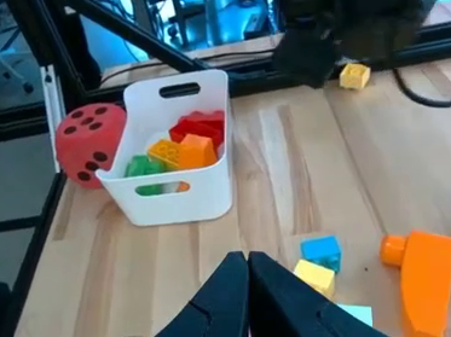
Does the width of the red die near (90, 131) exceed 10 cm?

no

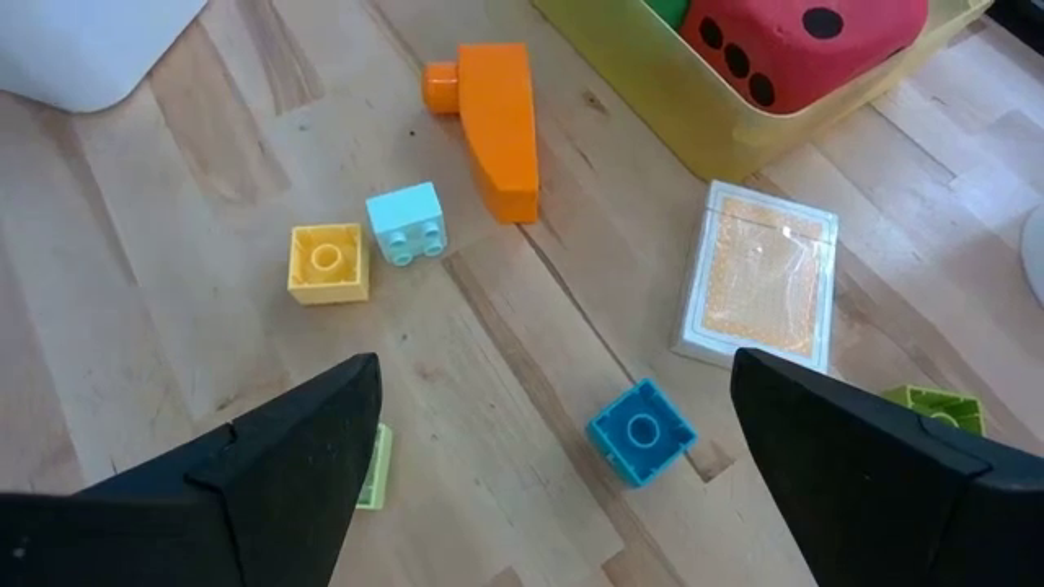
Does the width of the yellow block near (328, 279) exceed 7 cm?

no

